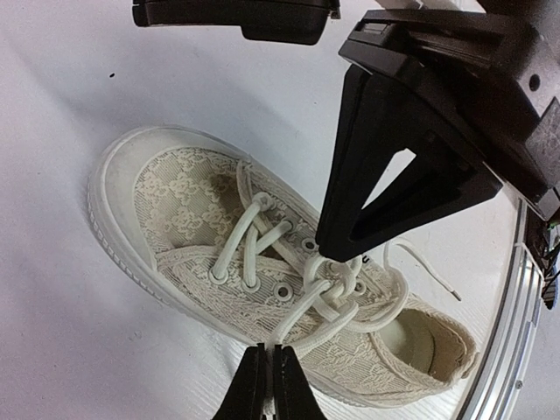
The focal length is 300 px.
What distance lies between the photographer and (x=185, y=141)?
0.487 ft

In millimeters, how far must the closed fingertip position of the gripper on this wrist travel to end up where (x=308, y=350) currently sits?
37

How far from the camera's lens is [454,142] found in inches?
2.96

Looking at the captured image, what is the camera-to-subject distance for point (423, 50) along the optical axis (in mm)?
72

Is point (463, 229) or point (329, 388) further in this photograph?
point (463, 229)

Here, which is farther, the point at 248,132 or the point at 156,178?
the point at 248,132

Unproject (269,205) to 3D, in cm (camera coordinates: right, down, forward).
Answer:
(-0.2, 0.0, 14.8)

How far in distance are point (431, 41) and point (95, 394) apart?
0.228 meters

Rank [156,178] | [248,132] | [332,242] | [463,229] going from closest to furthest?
[332,242] < [156,178] < [248,132] < [463,229]

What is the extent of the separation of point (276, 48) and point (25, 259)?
0.275 metres

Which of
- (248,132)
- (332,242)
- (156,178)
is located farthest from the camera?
(248,132)

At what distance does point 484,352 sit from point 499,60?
324 mm

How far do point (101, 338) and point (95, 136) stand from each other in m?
0.133

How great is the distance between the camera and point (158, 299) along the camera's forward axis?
0.164 m

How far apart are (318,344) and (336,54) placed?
28.9 centimetres

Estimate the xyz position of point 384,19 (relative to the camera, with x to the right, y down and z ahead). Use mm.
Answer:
(43, -71, 94)

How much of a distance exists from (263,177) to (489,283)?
11.58 inches

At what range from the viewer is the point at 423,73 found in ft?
0.215

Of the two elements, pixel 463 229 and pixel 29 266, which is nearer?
pixel 29 266

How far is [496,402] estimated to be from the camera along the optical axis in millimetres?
211

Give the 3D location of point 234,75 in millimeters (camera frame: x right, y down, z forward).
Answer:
(-32, -110, 238)

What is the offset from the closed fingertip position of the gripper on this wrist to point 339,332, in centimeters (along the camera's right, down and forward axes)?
(3.1, 0.9, 3.5)

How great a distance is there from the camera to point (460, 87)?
66mm

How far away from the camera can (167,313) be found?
163 mm

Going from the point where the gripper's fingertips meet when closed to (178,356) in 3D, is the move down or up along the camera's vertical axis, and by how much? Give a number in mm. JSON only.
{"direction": "down", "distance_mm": 39}

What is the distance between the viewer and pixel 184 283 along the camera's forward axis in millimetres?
128

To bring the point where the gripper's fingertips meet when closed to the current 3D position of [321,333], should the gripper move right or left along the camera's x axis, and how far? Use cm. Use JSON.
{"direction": "right", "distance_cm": 2.2}
